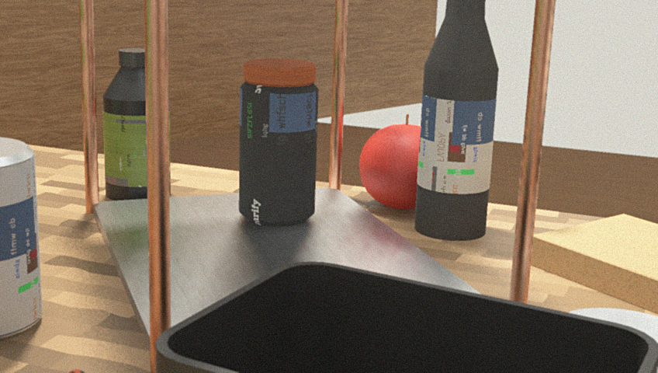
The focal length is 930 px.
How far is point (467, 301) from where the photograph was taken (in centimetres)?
44.5

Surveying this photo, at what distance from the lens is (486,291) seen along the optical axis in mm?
656

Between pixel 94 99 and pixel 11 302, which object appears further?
pixel 94 99

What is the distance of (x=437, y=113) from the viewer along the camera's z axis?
2.437ft

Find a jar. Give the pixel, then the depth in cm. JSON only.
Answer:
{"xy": [278, 141], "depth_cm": 73.1}

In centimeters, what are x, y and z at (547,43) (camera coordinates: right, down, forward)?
(12.5, -8.2, 53.6)

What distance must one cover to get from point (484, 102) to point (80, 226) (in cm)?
34.3

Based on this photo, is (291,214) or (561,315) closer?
(561,315)

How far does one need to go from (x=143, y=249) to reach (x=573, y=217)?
385 mm

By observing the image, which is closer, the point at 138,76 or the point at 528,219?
the point at 528,219

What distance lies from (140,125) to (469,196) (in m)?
0.293

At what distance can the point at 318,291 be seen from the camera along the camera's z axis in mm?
482

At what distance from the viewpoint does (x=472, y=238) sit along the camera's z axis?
0.767 metres

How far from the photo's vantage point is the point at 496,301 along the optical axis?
0.438 metres

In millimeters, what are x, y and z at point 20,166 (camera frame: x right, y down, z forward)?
(-176, -11, 534)

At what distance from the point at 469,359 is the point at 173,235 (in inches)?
13.15

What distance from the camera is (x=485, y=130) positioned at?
746 mm

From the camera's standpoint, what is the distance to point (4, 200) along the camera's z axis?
528 millimetres

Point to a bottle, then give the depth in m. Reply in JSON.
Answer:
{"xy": [126, 129], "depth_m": 0.820}
